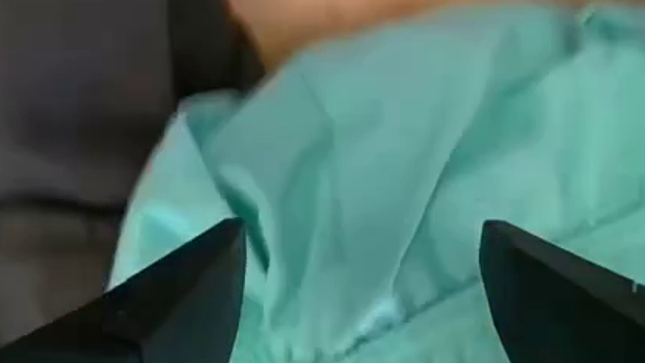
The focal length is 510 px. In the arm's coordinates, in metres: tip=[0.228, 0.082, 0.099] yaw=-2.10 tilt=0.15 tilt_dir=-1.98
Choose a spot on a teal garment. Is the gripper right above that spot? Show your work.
Teal garment: at (599, 124)
Going straight down, the gripper lands at: (343, 184)
Gap right in the picture ≈ 0.085 m
Gap up in the picture ≈ 0.011 m
Picture right, in the arm's axes = (cos(yaw), sin(yaw)) = (cos(-2.10), sin(-2.10)) = (-0.505, -0.863)
Picture up, in the arm's axes = (-sin(yaw), cos(yaw)) = (0.863, -0.505)
Move = gap right × picture right + gap up × picture up = 0.085 × (-0.505, -0.863) + 0.011 × (0.863, -0.505) = (-0.033, -0.079) m
Target = tip + move = (0.228, 0.082) + (-0.033, -0.079) = (0.195, 0.003) m
Length of the move = √((-0.033)² + (-0.079)²) = 0.086 m
Lined up (within 0.02 m)? 0.086 ≥ 0.02, so no
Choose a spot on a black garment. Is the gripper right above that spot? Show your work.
Black garment: at (31, 30)
Going straight down, the gripper lands at: (343, 184)
Gap right in the picture ≈ -0.080 m
Gap up in the picture ≈ 0.041 m
Picture right, in the arm's axes = (cos(yaw), sin(yaw)) = (cos(-2.10), sin(-2.10)) = (-0.505, -0.863)
Picture up, in the arm's axes = (-sin(yaw), cos(yaw)) = (0.863, -0.505)
Move = gap right × picture right + gap up × picture up = -0.080 × (-0.505, -0.863) + 0.041 × (0.863, -0.505) = (0.076, 0.048) m
Target = tip + move = (0.228, 0.082) + (0.076, 0.048) = (0.304, 0.130) m
Length of the move = √(0.076² + 0.048²) = 0.090 m
Lined up (within 0.02 m)? 0.090 ≥ 0.02, so no
